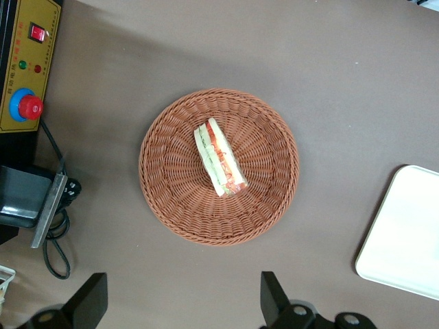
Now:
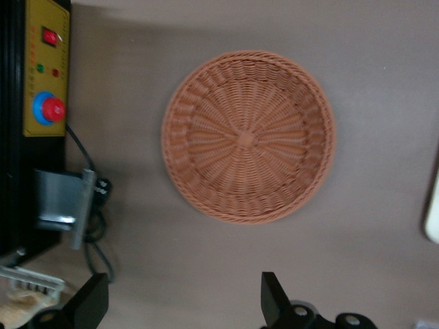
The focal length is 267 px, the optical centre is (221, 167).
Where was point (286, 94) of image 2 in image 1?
[262, 133]
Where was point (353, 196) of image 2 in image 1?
[303, 230]
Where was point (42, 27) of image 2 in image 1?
[31, 23]
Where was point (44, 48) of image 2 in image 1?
[30, 44]
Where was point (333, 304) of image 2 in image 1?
hidden
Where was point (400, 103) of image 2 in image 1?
[356, 159]
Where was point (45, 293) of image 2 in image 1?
out of view
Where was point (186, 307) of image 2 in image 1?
[138, 308]
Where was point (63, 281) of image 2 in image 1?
[14, 271]
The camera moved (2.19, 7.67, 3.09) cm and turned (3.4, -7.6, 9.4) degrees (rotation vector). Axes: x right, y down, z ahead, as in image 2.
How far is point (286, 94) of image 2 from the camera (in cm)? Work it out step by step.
Match in image 1: (262, 133)
Lens distortion: small
Without the rotation = (262, 133) rotated by (-3.4, 7.6, -9.4) degrees = (294, 139)
Shift in y = 139 - 94 = 45 px
Pixels from centre = 139 - 167 = -28 px
Depth = (focal length · move down - pixels from centre · move ahead) / shift = (267 · 7.67 - (-28) · 3.09) / 45 = (2047.89 - (-86.52)) / 45 = 2134.41 / 45 = 47.4 cm
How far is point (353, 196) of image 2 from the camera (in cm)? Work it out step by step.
Match in image 1: (303, 230)
Lens distortion: small
Without the rotation = (303, 230) rotated by (-3.4, 7.6, -9.4) degrees = (357, 233)
Shift in y = 233 - 196 = 37 px
Pixels from centre = 233 - 167 = 66 px
Depth = (focal length · move down - pixels from centre · move ahead) / shift = (267 · 7.67 - 66 · 3.09) / 37 = (2047.89 - 203.94) / 37 = 1843.95 / 37 = 49.8 cm
